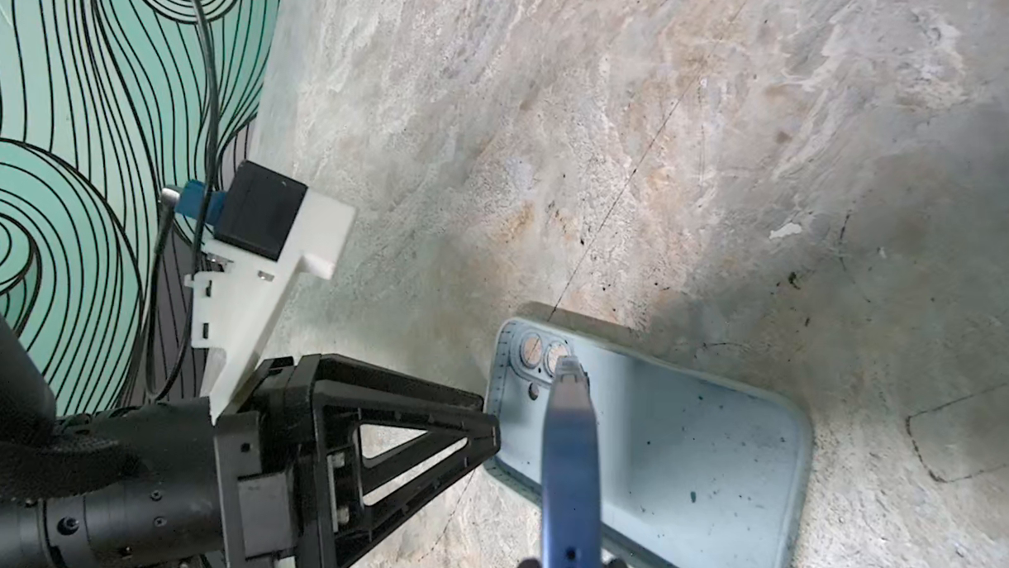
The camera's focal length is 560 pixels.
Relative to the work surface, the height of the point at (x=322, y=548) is nine centimetres.
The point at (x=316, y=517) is nine centimetres above the work surface.
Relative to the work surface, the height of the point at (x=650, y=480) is zero centimetres.
